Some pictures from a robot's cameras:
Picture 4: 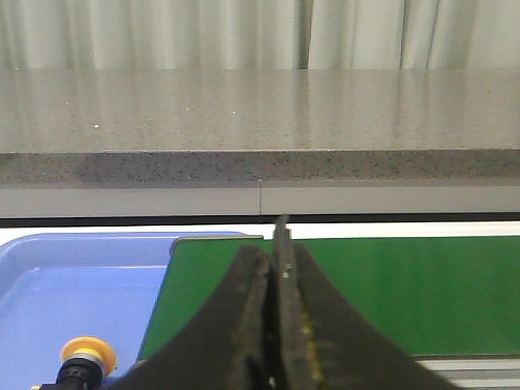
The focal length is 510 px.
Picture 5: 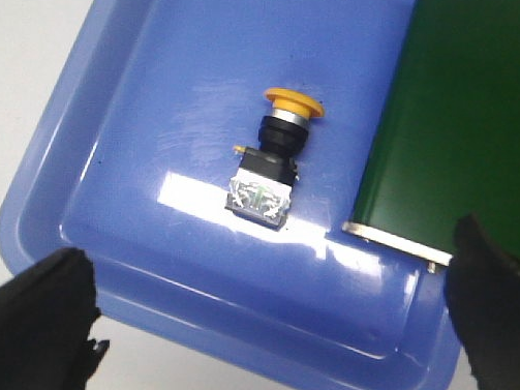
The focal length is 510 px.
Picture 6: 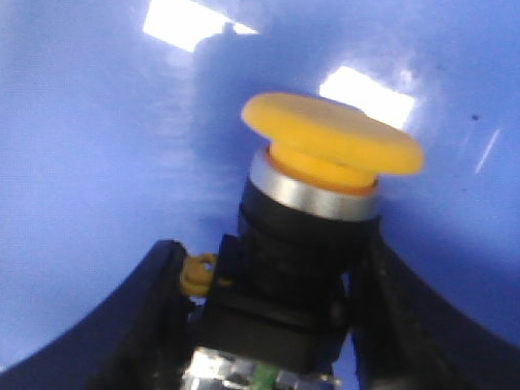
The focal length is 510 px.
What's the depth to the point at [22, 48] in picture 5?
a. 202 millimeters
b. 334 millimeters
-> b. 334 millimeters
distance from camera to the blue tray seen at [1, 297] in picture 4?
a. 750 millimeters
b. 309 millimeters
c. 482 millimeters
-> c. 482 millimeters
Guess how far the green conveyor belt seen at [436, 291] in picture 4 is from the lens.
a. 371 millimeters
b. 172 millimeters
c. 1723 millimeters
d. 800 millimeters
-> a. 371 millimeters
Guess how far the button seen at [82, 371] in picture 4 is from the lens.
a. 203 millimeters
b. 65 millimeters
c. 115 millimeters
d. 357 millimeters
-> d. 357 millimeters
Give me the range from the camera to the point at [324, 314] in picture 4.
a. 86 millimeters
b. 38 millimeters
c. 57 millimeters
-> a. 86 millimeters
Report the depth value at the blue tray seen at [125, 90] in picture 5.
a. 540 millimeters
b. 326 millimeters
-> b. 326 millimeters
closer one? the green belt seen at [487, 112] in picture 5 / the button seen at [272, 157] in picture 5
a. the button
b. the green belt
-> b. the green belt
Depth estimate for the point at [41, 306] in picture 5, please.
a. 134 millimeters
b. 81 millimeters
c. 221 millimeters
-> b. 81 millimeters
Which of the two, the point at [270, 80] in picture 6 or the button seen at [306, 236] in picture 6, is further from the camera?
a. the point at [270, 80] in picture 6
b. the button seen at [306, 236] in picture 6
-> a. the point at [270, 80] in picture 6
